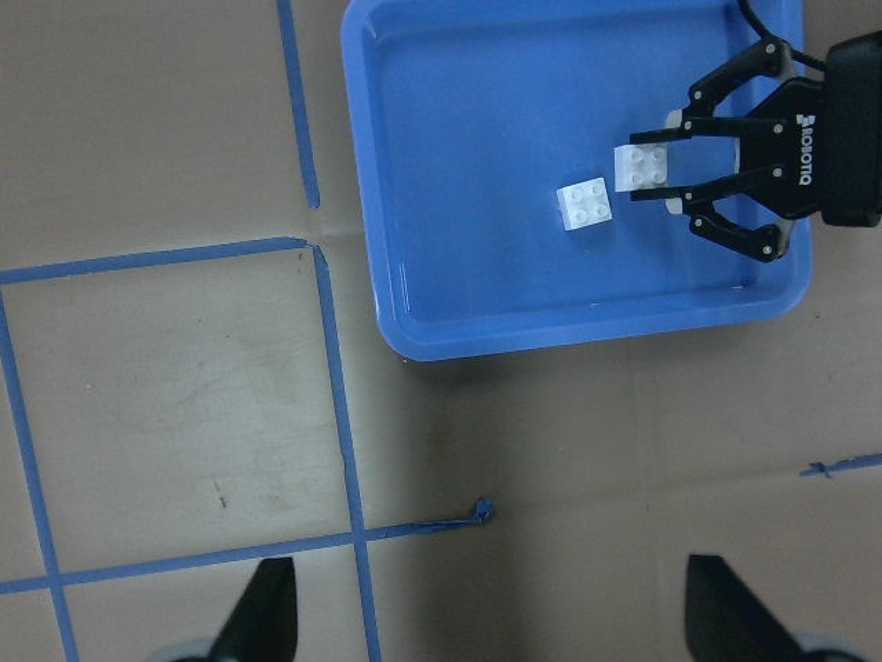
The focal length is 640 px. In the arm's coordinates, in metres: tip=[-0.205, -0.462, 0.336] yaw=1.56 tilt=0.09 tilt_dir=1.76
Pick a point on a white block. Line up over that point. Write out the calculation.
White block: pixel (583, 200)
Where the gripper would land: (423, 365)
Offset right in the image: about 0.122 m
Offset up in the image: about 0.124 m
Image right, in the arm's axes = (cos(yaw), sin(yaw)) = (cos(1.56), sin(1.56)) = (0.011, 1.000)
Image up, in the arm's axes = (-sin(yaw), cos(yaw)) = (-1.000, 0.011)
Move = offset right * image right + offset up * image up = 0.122 * (0.011, 1.000) + 0.124 * (-1.000, 0.011) = (-0.123, 0.123) m
New position = tip + move = (-0.205, -0.462) + (-0.123, 0.123) = (-0.328, -0.339) m
Distance to move = sqrt((-0.123)^2 + 0.123^2) = 0.174 m
Lined up to begin with (within 0.02 m)? 0.174 >= 0.02, so no
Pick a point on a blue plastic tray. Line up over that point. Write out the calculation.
Blue plastic tray: pixel (488, 104)
Where the gripper would land: (423, 365)
Offset right in the image: about 0.053 m
Offset up in the image: about 0.200 m
Image right, in the arm's axes = (cos(yaw), sin(yaw)) = (cos(1.56), sin(1.56)) = (0.011, 1.000)
Image up, in the arm's axes = (-sin(yaw), cos(yaw)) = (-1.000, 0.011)
Move = offset right * image right + offset up * image up = 0.053 * (0.011, 1.000) + 0.200 * (-1.000, 0.011) = (-0.199, 0.055) m
New position = tip + move = (-0.205, -0.462) + (-0.199, 0.055) = (-0.404, -0.407) m
Distance to move = sqrt((-0.199)^2 + 0.055^2) = 0.206 m
Lined up to begin with (within 0.02 m)? 0.206 >= 0.02, so no
